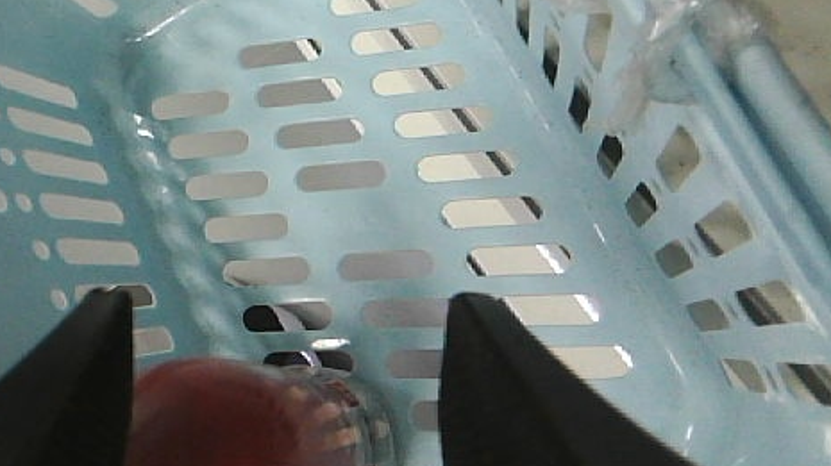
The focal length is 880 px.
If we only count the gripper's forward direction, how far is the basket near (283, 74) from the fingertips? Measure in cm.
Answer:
23.5 centimeters
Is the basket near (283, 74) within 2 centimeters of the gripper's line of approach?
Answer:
No
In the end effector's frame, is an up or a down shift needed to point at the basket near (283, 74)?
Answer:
Down
